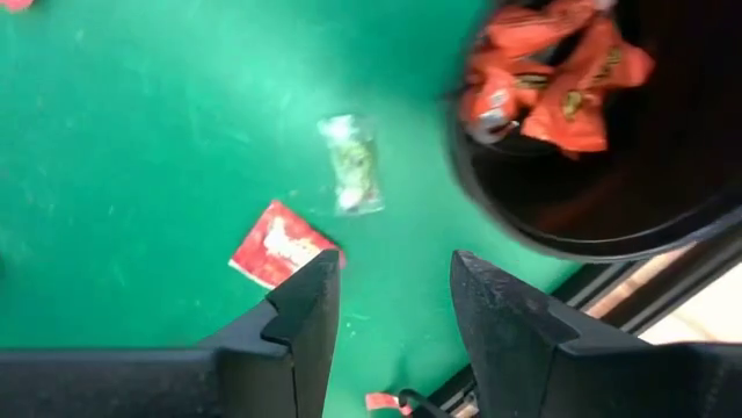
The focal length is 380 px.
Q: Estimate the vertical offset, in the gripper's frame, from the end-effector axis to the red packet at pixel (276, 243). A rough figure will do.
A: 8 cm down
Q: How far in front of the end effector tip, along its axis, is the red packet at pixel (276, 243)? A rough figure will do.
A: About 18 cm
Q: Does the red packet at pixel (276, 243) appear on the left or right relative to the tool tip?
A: Left
